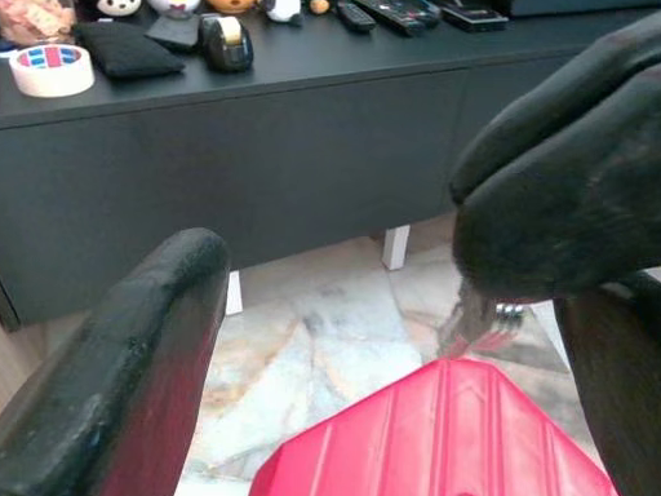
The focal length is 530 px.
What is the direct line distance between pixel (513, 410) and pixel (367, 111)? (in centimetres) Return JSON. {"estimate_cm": 52.5}
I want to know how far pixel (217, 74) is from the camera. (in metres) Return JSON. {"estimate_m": 0.745}
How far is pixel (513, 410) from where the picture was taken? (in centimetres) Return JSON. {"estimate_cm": 48.9}
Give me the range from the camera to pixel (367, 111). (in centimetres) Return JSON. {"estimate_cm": 83.9}
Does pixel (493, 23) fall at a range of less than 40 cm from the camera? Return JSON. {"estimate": false}
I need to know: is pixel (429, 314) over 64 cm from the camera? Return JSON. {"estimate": true}
